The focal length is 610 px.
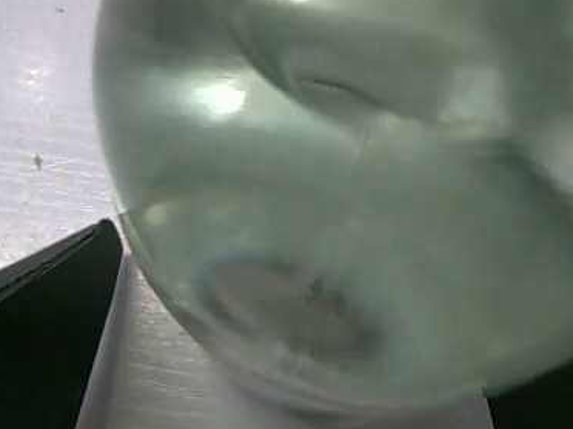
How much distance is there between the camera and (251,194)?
17.3 cm

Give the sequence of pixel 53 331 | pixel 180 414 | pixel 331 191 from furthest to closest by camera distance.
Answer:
pixel 331 191 → pixel 180 414 → pixel 53 331

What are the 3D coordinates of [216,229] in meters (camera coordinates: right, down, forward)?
(-0.019, 0.004, 0.169)

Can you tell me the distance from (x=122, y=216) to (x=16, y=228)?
2.8cm

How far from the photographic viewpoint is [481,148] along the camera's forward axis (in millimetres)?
186

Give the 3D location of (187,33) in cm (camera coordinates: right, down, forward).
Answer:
(-3.2, -5.8, 19.0)

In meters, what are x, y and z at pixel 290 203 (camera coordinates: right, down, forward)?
(0.001, -0.003, 0.173)

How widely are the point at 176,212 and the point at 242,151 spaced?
0.03m

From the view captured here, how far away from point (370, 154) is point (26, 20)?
0.370 feet

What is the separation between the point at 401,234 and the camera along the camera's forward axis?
0.17 m

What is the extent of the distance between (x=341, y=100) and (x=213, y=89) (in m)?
0.04

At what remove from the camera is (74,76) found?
0.586ft

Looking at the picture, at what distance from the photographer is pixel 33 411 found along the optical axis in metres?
0.11

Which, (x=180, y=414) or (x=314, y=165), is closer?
(x=180, y=414)

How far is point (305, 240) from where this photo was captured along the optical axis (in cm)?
16.9

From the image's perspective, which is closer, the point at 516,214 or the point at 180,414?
the point at 180,414

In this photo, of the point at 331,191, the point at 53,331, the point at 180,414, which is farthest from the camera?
the point at 331,191

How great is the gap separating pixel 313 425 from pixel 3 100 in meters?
0.12

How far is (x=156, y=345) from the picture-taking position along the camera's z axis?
0.16 m

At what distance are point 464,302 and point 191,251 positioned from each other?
7.5 centimetres

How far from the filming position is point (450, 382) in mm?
158

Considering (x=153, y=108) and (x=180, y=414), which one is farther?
(x=153, y=108)

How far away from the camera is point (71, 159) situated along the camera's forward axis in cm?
17.1
